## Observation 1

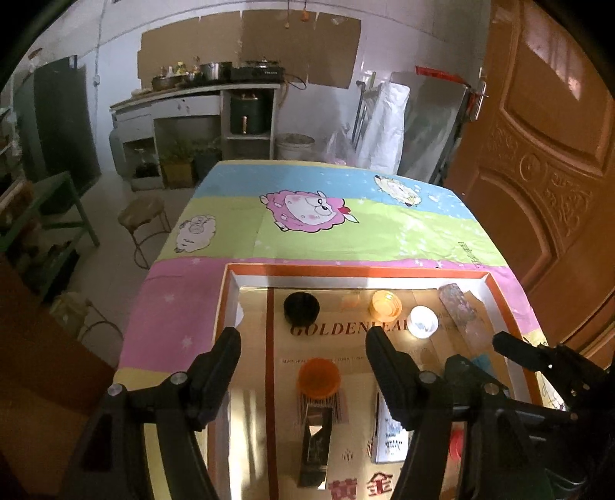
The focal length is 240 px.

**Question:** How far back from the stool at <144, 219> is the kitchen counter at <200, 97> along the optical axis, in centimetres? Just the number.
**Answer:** 16.1

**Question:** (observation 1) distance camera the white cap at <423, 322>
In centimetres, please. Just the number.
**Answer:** 19.8

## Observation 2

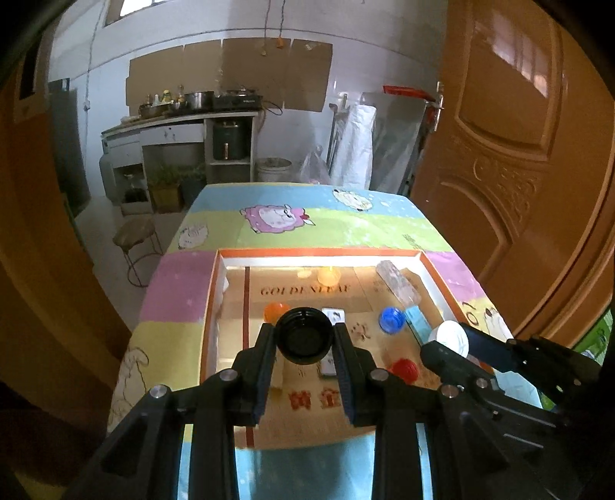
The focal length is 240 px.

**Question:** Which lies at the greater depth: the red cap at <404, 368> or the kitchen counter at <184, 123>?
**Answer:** kitchen counter

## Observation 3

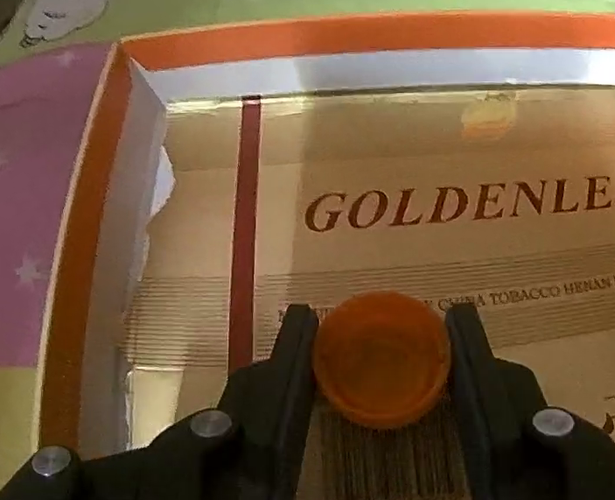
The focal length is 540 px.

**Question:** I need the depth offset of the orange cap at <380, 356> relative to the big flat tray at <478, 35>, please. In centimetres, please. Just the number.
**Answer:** -2.9

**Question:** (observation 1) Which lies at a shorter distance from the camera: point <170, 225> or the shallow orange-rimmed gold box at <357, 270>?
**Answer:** shallow orange-rimmed gold box at <357, 270>

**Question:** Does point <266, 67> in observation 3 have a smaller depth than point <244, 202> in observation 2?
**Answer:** yep

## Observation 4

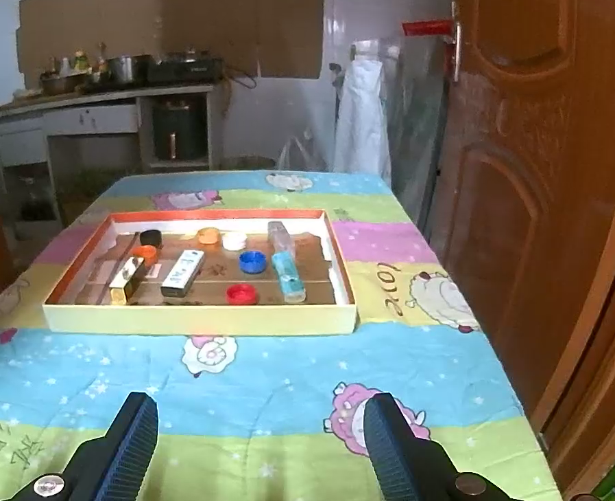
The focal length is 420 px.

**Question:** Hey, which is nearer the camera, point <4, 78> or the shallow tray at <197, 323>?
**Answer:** shallow tray at <197, 323>

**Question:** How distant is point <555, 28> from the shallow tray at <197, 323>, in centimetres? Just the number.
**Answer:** 75.2

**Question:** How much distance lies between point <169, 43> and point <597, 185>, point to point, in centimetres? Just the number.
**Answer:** 217.4

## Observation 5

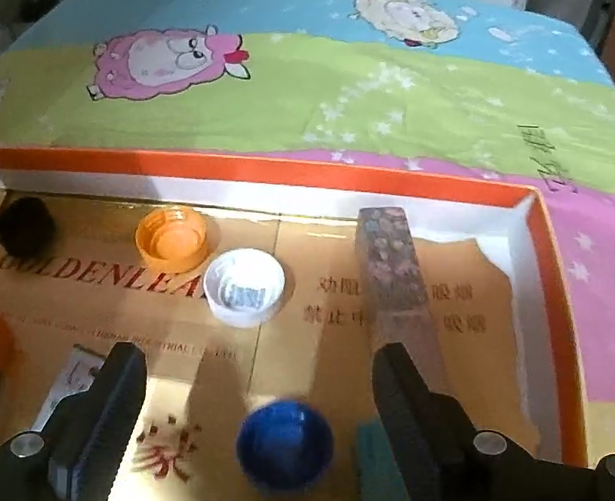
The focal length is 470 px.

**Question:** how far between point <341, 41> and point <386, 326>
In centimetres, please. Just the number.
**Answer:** 23.6

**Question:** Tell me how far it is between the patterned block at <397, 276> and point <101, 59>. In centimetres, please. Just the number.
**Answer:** 27.5

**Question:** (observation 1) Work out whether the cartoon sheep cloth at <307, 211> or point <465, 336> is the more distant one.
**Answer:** cartoon sheep cloth at <307, 211>

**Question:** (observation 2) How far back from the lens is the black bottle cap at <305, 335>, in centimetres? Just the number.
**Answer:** 12.0

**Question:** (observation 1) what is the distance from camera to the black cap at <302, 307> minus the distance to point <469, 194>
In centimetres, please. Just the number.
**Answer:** -53.3

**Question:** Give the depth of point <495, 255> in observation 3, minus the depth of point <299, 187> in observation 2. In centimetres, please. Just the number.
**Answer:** -40.2

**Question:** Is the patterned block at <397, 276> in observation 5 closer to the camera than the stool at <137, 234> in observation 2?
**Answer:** yep

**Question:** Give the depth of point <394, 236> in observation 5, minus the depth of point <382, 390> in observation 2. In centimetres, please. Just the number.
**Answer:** 11.0

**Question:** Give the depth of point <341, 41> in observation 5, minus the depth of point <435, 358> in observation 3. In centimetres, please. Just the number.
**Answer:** 20.3

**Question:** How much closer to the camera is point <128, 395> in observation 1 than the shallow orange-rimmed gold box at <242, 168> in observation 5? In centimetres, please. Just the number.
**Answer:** 13.0

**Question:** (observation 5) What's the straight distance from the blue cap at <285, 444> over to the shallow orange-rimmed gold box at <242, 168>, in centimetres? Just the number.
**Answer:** 11.1

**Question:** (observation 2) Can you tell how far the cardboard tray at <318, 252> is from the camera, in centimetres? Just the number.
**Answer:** 31.1

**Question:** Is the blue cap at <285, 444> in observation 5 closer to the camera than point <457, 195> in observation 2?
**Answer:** yep

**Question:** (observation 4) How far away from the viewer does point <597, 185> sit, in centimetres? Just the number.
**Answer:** 52.1

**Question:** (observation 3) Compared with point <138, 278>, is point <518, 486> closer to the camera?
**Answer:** yep

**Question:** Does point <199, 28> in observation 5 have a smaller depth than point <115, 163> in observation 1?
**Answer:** yep

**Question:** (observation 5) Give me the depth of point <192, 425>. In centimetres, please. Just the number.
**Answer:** 15.0

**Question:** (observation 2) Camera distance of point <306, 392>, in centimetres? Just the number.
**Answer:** 19.8

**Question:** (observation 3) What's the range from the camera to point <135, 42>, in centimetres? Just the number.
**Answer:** 14.6

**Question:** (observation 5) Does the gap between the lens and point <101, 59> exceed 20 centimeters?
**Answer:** yep

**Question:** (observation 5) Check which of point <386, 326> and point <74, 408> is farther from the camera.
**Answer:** point <386, 326>

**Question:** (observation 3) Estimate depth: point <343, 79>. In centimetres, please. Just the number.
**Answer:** 16.0

